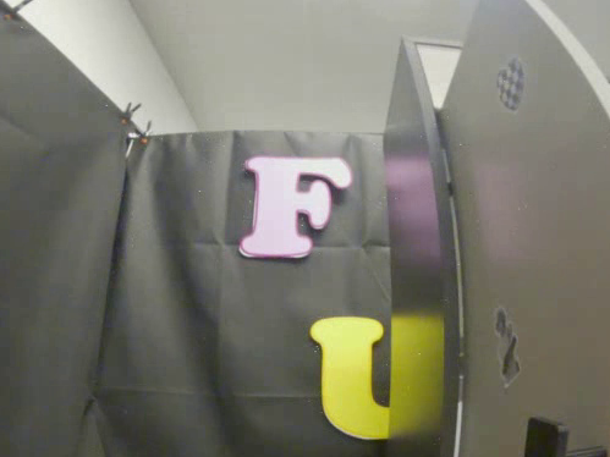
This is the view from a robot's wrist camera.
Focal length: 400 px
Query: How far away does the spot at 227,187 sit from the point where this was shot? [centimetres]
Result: roughly 102.2 centimetres
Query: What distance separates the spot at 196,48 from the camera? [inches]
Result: roughly 74.4 inches
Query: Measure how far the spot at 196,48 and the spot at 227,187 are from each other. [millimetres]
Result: roughly 1396 millimetres
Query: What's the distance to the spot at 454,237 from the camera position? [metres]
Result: roughly 0.384 metres
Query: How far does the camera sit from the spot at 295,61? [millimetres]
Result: roughly 2014 millimetres
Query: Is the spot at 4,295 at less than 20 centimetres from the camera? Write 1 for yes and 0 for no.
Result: 0
